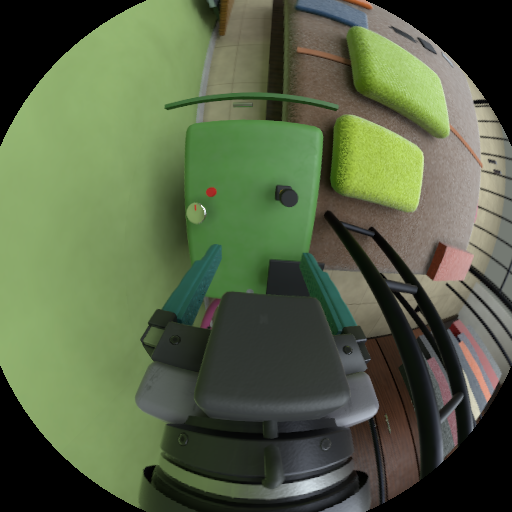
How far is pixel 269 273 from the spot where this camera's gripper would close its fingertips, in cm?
30.4

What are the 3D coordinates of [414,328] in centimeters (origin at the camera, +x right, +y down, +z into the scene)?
(279.7, 128.0, 180.9)

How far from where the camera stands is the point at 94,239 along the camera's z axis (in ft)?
1.144

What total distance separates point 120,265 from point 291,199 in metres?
0.619

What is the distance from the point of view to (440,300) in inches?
60.96

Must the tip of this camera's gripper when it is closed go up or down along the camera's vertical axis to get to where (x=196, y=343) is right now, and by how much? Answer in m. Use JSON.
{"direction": "down", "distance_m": 0.032}

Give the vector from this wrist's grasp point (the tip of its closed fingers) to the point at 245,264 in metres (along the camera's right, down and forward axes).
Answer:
(-0.039, 0.027, 0.359)

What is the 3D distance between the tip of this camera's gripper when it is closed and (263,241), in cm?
32.5

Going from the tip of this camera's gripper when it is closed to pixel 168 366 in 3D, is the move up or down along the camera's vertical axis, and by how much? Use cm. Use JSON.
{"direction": "down", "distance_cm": 3.7}

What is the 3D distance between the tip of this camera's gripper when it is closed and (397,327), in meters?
0.303

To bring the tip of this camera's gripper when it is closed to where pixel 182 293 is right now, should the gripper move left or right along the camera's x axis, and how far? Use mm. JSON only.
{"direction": "left", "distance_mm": 49}

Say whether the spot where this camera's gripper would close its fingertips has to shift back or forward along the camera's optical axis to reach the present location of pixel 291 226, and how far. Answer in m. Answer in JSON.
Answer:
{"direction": "forward", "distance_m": 0.296}

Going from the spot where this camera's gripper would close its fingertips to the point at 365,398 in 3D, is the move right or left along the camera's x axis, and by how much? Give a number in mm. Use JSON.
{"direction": "right", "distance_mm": 30}

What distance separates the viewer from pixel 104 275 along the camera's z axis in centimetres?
40.0

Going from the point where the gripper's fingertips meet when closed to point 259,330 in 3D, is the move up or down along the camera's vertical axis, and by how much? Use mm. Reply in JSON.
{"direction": "down", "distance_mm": 18}

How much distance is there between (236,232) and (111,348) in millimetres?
635

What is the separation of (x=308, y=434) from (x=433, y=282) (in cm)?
289.1

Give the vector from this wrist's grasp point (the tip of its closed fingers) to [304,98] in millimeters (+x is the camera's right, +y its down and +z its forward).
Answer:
(87, -300, 41)

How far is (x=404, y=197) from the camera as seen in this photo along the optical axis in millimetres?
467

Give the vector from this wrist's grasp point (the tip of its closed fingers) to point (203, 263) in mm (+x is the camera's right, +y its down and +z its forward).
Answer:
(-46, 6, -43)
